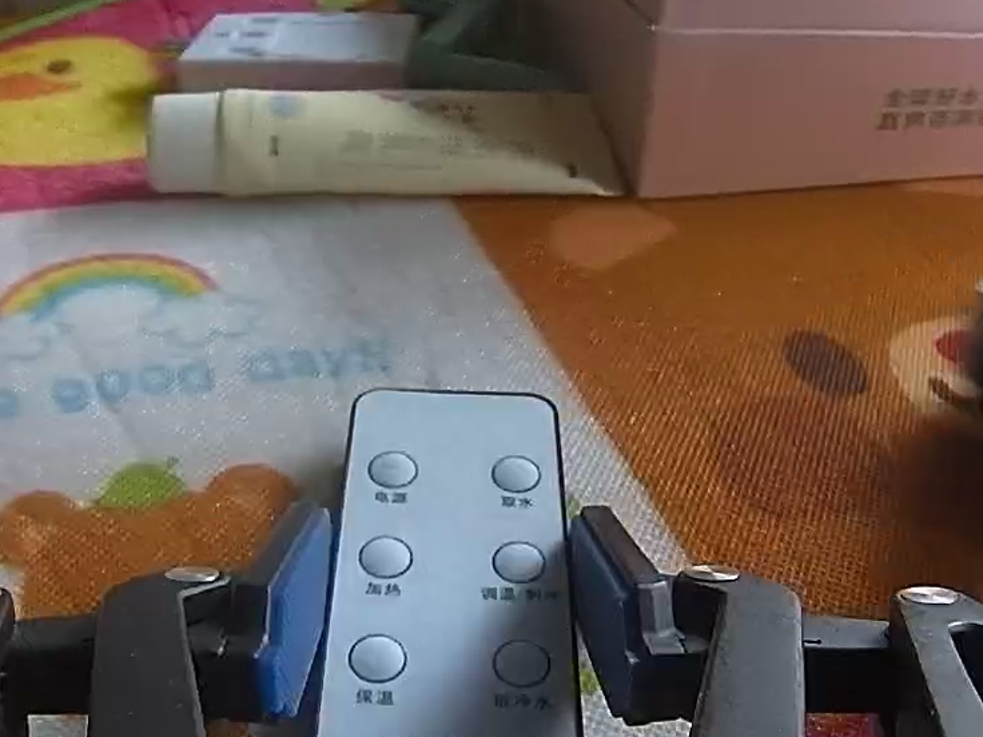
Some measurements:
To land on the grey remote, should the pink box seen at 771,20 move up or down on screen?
down
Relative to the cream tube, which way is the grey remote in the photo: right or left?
right
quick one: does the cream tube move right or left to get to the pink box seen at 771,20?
right
